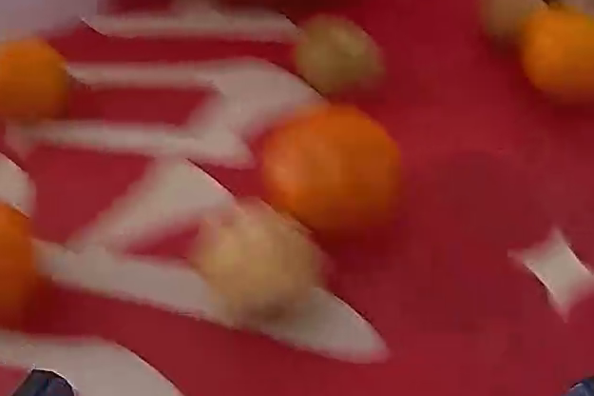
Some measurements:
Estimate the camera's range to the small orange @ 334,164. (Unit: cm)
15.1 centimeters
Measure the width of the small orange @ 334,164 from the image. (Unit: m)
0.038 meters
